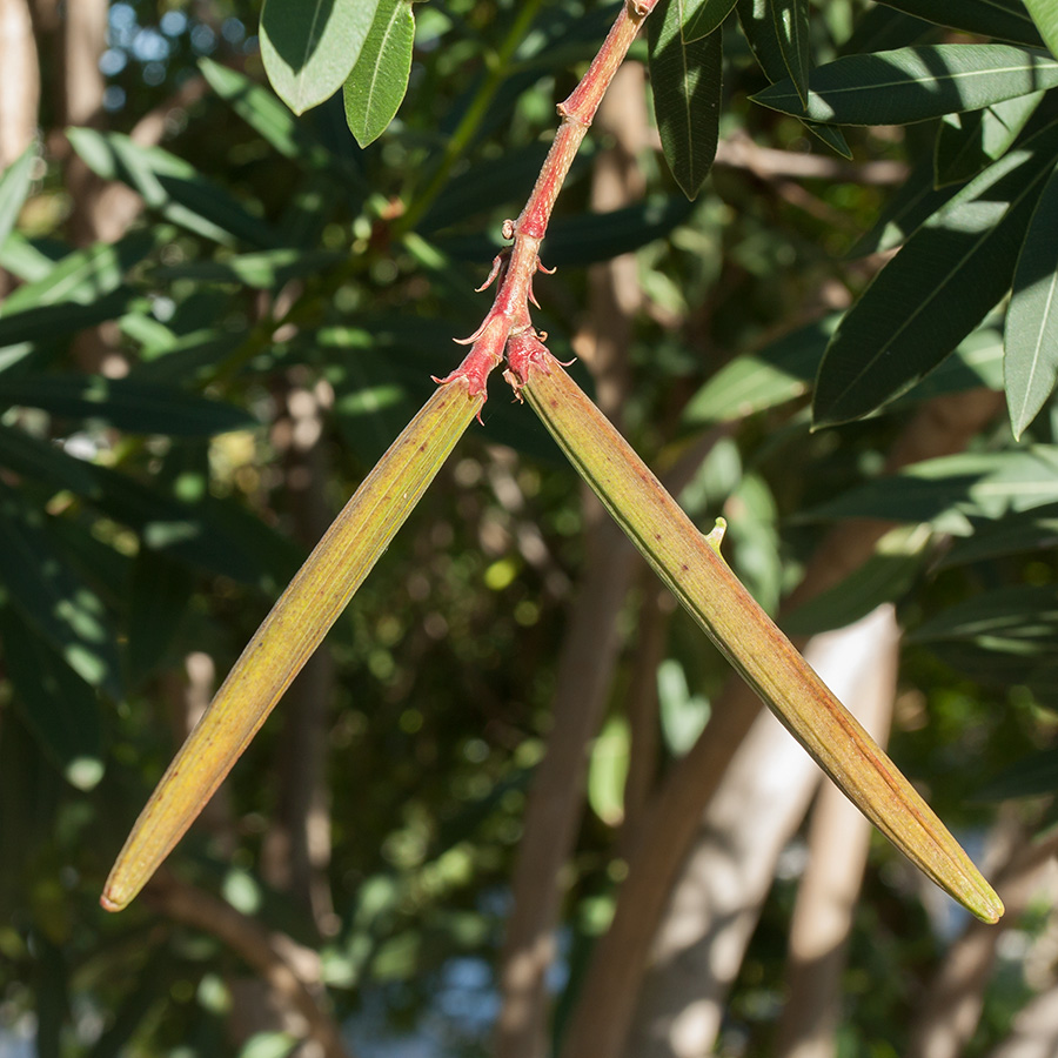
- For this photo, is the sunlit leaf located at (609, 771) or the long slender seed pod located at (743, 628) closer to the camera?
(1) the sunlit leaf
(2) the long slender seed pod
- 2
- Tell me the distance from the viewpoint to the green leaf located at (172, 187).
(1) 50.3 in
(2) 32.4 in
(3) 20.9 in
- 3
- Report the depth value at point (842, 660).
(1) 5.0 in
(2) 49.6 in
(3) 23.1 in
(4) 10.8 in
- 3
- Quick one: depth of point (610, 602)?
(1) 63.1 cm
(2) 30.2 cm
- 1
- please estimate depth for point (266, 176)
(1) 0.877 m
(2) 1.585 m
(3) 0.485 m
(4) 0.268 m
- 1
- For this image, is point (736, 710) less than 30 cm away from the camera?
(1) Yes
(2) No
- 2
